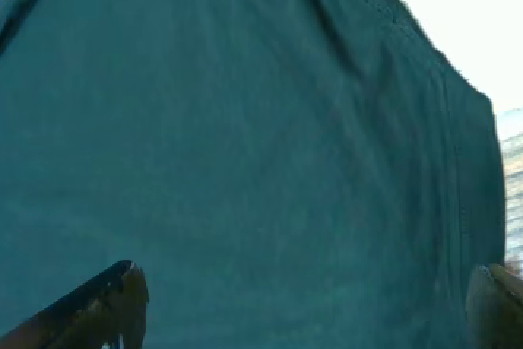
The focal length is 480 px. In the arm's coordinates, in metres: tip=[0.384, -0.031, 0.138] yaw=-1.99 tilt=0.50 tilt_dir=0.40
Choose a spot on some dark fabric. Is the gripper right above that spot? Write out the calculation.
Dark fabric: at (195, 111)
Where the gripper would land: (416, 161)
Offset right in the image ≈ -0.129 m
Offset up in the image ≈ 0.018 m
Image right, in the arm's axes = (cos(yaw), sin(yaw)) = (cos(-1.99), sin(-1.99)) = (-0.407, -0.913)
Image up, in the arm's axes = (-sin(yaw), cos(yaw)) = (0.913, -0.407)
Move = offset right × image right + offset up × image up = -0.129 × (-0.407, -0.913) + 0.018 × (0.913, -0.407) = (0.069, 0.110) m
Goal = tip + move = (0.384, -0.031) + (0.069, 0.110) = (0.453, 0.079) m
Length of the move = √(0.069² + 0.110²) = 0.130 m
Lined up (within 0.02 m)? 0.130 ≥ 0.02, so no
